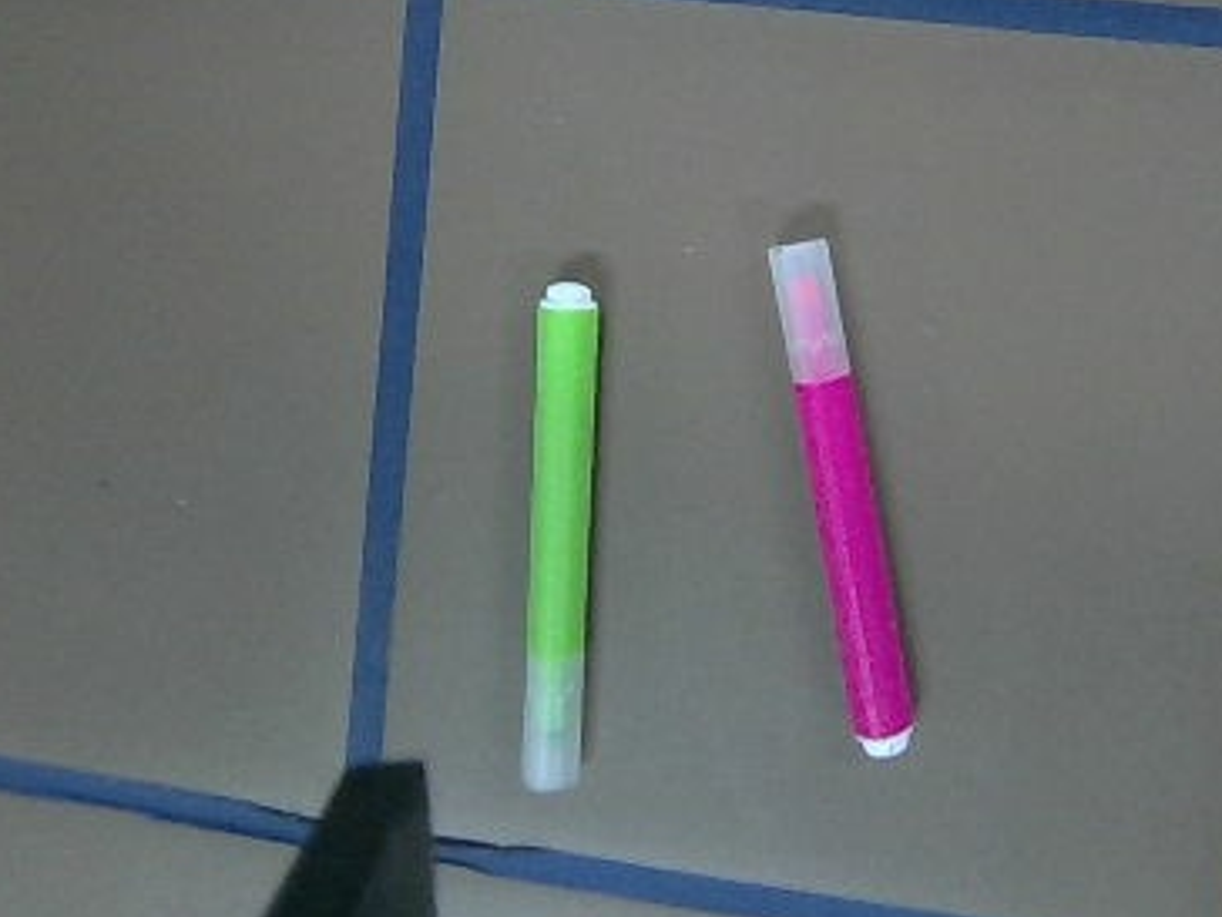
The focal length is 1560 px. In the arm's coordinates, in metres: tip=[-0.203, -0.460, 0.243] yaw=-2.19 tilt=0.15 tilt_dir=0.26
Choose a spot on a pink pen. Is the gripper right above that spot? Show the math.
Pink pen: at (834, 431)
Where the gripper would land: (929, 438)
Gap right in the image ≈ -0.023 m
Gap up in the image ≈ 0.003 m
Image right, in the arm's axes = (cos(yaw), sin(yaw)) = (cos(-2.19), sin(-2.19)) = (-0.580, -0.814)
Image up, in the arm's axes = (-sin(yaw), cos(yaw)) = (0.814, -0.580)
Move = gap right · image right + gap up · image up = -0.023 · (-0.580, -0.814) + 0.003 · (0.814, -0.580) = (0.016, 0.017) m
Goal = tip + move = (-0.203, -0.460) + (0.016, 0.017) = (-0.187, -0.443) m
Distance to move = √(0.016² + 0.017²) = 0.023 m
Lined up (within 0.02 m)? 0.023 ≥ 0.02, so no
